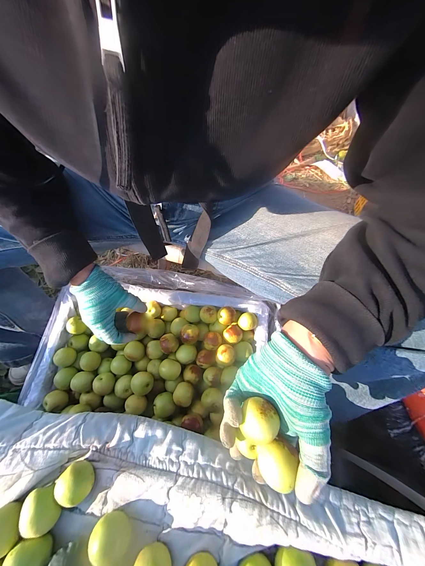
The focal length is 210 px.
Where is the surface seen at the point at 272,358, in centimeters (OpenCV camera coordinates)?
(5.8, 7.2, 20.1)

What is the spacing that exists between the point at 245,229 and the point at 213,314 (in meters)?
0.188

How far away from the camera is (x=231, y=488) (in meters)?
0.226

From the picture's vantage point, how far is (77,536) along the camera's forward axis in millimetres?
218

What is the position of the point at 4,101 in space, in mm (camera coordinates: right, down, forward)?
(-145, -127, 147)

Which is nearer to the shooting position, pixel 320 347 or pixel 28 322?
pixel 320 347

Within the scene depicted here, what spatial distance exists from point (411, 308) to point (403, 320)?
0.039ft

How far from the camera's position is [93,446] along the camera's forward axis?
250mm

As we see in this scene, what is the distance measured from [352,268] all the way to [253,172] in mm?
125

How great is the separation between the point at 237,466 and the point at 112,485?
0.140 m

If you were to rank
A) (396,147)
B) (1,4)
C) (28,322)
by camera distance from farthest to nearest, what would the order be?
(28,322) > (396,147) > (1,4)

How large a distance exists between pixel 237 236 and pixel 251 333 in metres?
0.215

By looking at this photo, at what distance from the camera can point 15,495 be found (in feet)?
0.727

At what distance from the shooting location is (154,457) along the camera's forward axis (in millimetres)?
245

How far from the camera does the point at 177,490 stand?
22.3cm

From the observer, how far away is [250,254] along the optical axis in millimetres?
313

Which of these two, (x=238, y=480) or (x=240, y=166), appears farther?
(x=238, y=480)

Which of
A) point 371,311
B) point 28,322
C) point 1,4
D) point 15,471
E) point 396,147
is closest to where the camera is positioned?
point 1,4

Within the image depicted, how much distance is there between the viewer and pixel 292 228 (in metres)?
0.289

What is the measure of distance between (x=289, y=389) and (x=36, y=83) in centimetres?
28.9

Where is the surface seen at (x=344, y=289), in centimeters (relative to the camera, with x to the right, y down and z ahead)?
(12.2, 0.6, 19.4)

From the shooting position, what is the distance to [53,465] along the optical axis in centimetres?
23.3

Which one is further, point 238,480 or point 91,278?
point 91,278
